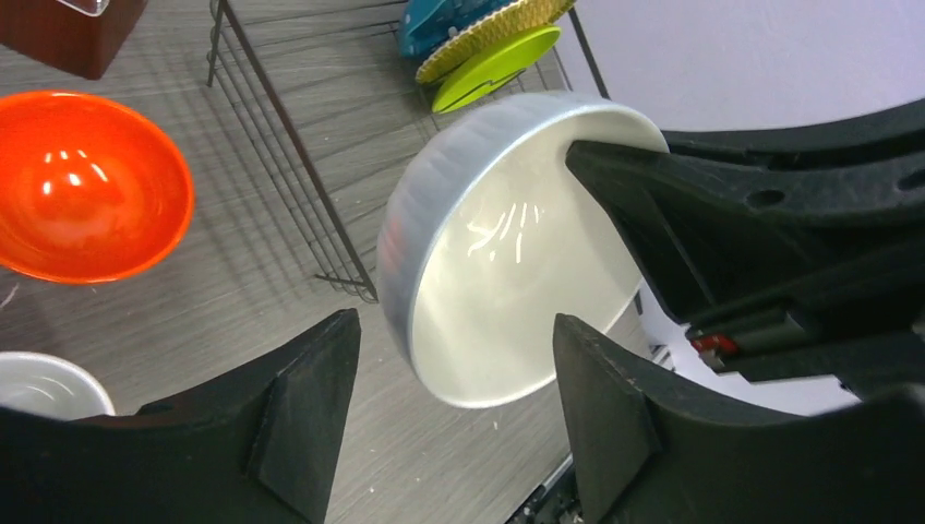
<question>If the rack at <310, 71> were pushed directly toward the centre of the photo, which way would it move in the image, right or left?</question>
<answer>right</answer>
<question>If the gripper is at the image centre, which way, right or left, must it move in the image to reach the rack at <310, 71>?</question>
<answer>left</answer>
